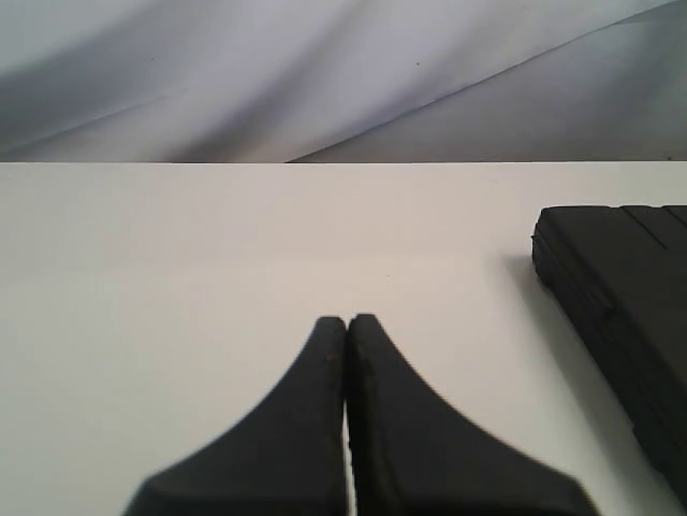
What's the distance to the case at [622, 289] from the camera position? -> Approx. 35.6 cm
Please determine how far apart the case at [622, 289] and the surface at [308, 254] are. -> Approx. 26.3 cm
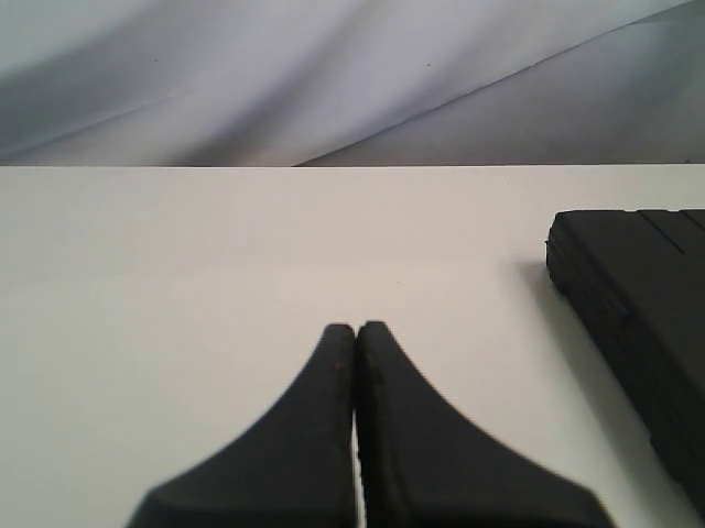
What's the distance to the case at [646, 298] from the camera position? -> Approx. 35.4 cm
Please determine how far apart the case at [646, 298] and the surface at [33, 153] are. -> Approx. 92.7 cm
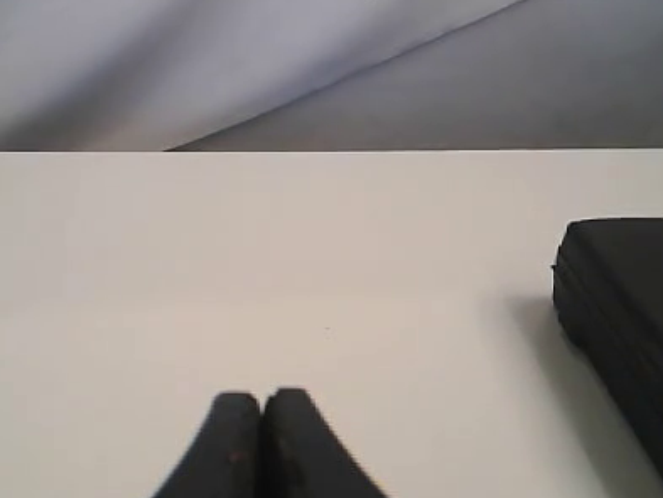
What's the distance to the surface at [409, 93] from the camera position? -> Approx. 97.0 cm
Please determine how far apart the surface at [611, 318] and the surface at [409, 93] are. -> Approx. 59.0 cm
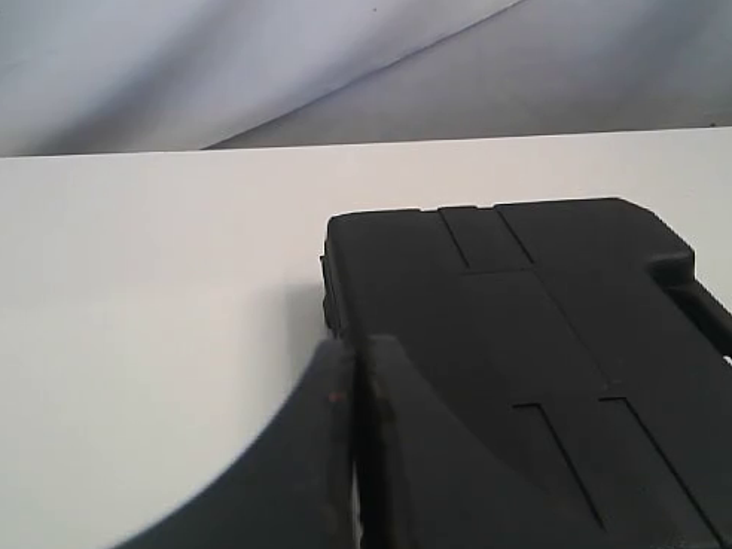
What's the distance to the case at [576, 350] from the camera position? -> Approx. 34.2 cm
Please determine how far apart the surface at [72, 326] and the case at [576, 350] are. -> Approx. 29.6 cm
